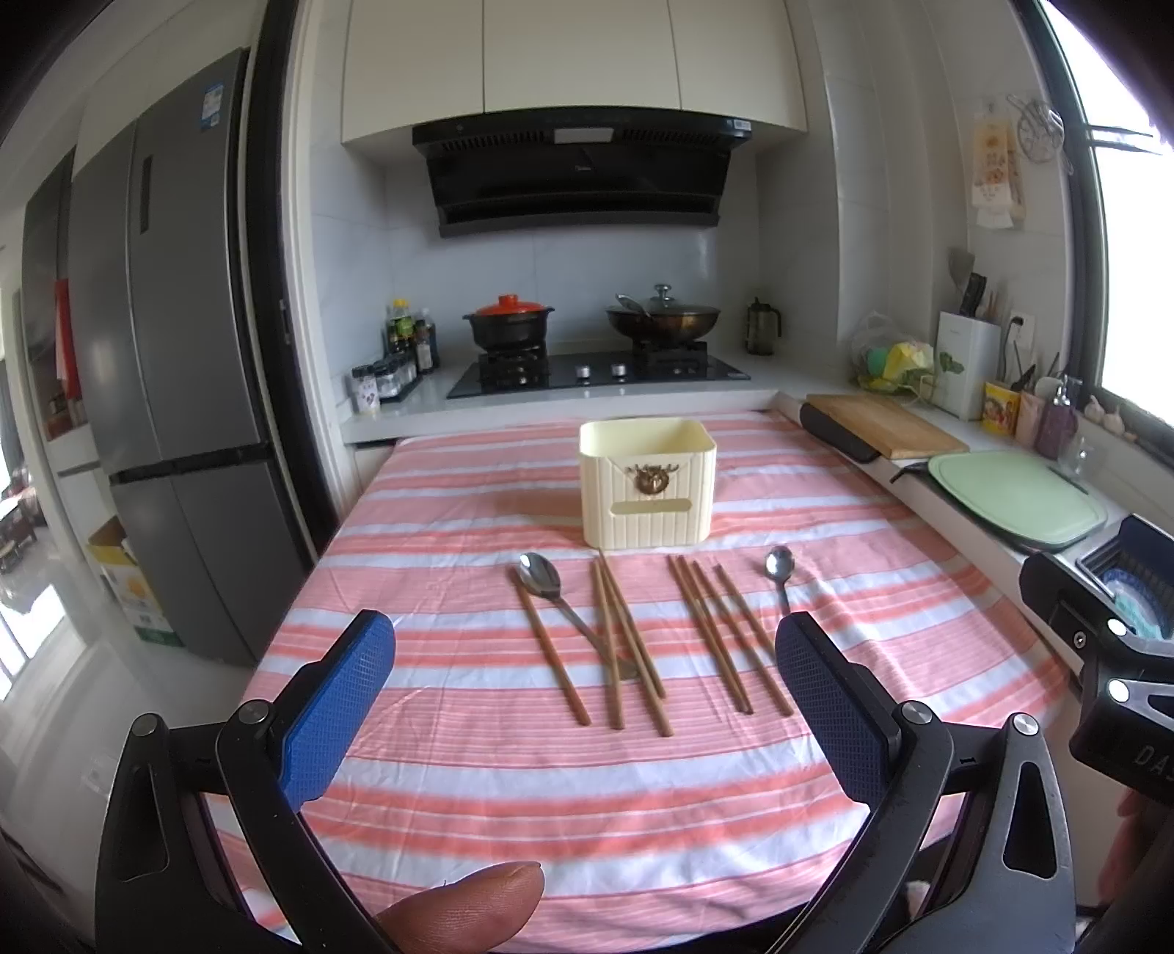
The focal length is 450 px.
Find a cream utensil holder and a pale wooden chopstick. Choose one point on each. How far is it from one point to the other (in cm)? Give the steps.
Cream utensil holder: at (646, 472), depth ≈ 50.3 cm
Pale wooden chopstick: at (527, 604), depth ≈ 46.7 cm
Difference in the image plane ≈ 19.0 cm
Depth difference = 50.3 - 46.7 = 3.6 cm
Straight-line distance = √(difference in the image plane² + depth difference²) = √(19.0² + 3.6²) = 19.3 cm
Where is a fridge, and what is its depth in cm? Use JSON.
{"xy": [205, 501], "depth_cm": 90.2}
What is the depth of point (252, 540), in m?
0.96
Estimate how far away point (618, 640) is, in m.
0.41
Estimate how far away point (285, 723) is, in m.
0.06
